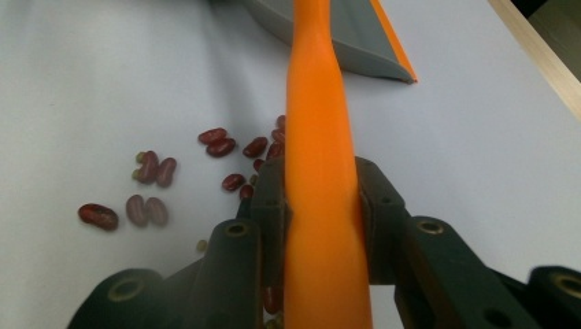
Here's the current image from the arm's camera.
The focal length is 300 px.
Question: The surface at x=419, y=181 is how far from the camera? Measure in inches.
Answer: 7.2

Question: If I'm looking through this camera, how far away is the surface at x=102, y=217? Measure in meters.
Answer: 0.128

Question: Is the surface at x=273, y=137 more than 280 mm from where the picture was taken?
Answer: No.

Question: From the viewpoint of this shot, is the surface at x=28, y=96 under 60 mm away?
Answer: No.

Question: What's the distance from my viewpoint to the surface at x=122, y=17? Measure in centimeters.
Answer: 19.8

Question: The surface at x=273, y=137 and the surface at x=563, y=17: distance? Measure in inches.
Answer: 60.1

